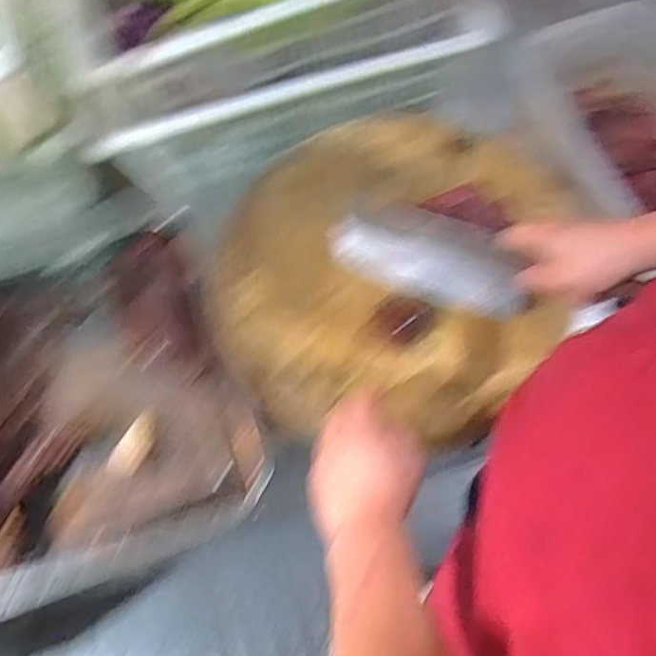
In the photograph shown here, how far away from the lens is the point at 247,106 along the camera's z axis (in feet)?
2.52

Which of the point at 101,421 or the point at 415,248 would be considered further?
the point at 101,421

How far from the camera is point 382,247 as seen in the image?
0.69 metres

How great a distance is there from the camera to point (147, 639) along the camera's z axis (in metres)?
1.45

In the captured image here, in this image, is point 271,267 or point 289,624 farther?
point 289,624

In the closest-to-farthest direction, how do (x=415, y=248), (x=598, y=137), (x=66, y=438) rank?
(x=415, y=248)
(x=66, y=438)
(x=598, y=137)

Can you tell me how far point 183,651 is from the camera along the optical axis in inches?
56.77

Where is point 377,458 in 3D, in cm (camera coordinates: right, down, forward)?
(4.3, 11.0, 53.1)

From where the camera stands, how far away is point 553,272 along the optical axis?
56.2 cm

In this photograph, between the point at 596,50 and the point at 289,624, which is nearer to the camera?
the point at 596,50

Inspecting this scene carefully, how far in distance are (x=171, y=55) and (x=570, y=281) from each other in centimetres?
47.3

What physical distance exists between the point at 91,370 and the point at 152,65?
34.9 cm

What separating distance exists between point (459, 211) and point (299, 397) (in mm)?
279

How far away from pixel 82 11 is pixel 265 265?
33.5 centimetres

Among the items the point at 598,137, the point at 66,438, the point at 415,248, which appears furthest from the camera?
the point at 598,137

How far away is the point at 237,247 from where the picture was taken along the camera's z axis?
738mm

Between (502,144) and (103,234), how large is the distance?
54.7cm

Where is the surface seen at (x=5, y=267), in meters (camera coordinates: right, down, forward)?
(-0.432, -0.083, 0.898)

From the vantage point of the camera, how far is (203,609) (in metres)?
1.47

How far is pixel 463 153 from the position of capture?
2.527ft

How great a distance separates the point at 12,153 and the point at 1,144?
20 millimetres

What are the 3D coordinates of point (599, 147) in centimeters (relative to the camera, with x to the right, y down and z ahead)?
(36.1, -23.9, 80.6)

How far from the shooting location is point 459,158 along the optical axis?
2.519 ft
